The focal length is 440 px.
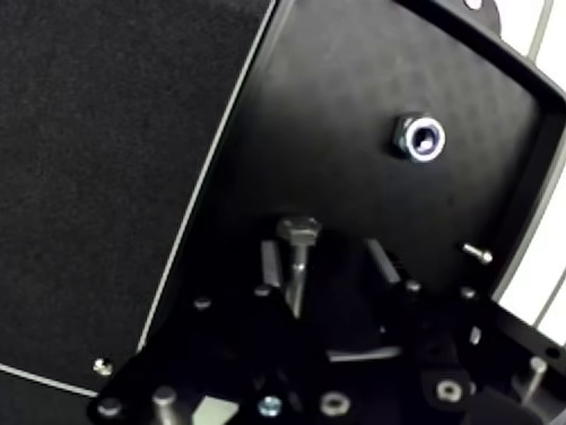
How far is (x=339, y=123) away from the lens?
175 mm

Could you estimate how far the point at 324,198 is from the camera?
0.604 ft

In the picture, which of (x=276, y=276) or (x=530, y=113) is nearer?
(x=276, y=276)

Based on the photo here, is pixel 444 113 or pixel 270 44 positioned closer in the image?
pixel 270 44

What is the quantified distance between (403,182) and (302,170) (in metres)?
0.05

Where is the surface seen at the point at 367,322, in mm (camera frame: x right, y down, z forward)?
(43, 54, 208)

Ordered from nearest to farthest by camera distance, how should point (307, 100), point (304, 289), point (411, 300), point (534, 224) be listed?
point (411, 300) → point (307, 100) → point (304, 289) → point (534, 224)

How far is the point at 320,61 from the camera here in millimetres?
166

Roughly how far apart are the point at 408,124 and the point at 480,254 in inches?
3.16

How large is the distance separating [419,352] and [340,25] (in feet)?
0.41

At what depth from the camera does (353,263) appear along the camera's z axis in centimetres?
19.6

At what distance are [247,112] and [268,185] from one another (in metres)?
0.03

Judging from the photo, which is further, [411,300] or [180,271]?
[180,271]

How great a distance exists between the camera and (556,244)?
0.730 feet

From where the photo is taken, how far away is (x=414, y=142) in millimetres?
177

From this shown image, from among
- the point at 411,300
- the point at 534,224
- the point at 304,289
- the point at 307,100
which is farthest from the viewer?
the point at 534,224

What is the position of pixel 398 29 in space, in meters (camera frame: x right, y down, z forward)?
(0.049, -0.076, 0.166)

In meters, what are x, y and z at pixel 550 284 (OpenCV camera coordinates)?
(0.169, 0.044, 0.232)

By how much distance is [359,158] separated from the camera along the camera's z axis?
18.1 cm

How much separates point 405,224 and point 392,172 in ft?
0.09

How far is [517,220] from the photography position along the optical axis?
0.19 meters

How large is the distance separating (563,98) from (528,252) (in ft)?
0.30

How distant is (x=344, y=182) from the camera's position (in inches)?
7.21
